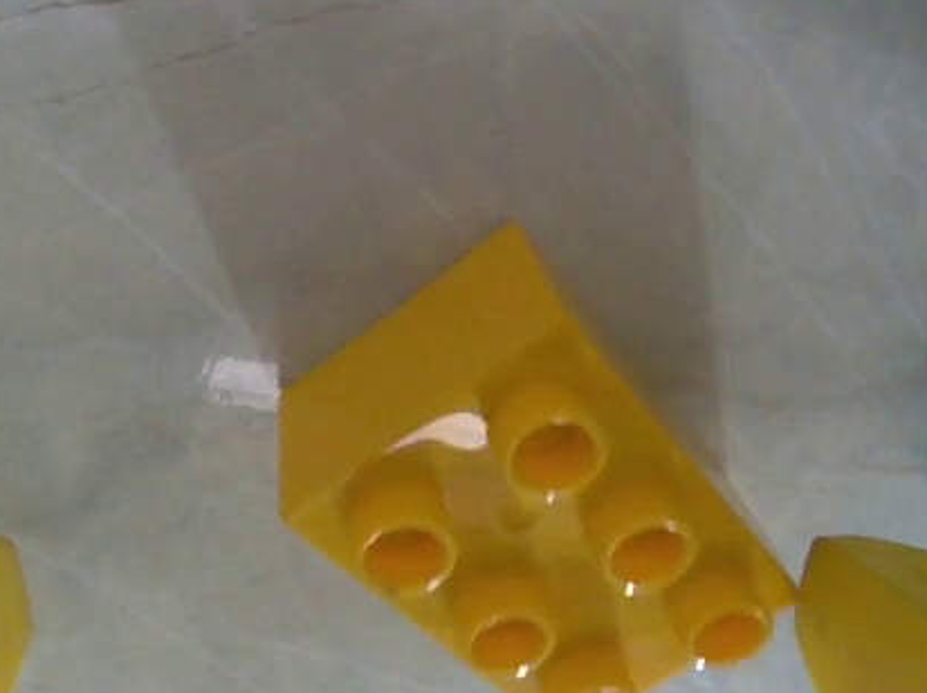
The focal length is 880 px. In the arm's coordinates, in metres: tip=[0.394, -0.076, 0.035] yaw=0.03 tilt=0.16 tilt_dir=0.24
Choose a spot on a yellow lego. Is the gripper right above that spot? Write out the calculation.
Yellow lego: at (519, 516)
Spot straight below the gripper: (412, 582)
Gap right in the image ≈ 0.009 m
Gap up in the image ≈ 0.013 m
Image right, in the arm's axes = (cos(yaw), sin(yaw)) = (cos(0.03), sin(0.03)) = (1.000, 0.030)
Image up, in the arm's axes = (-sin(yaw), cos(yaw)) = (-0.030, 1.000)
Move = gap right × image right + gap up × image up = 0.009 × (1.000, 0.030) + 0.013 × (-0.030, 1.000) = (0.009, 0.013) m
New position = tip + move = (0.394, -0.076) + (0.009, 0.013) = (0.403, -0.063) m
Length of the move = √(0.009² + 0.013²) = 0.016 m
Lined up (within 0.02 m)? 0.016 < 0.02, so yes
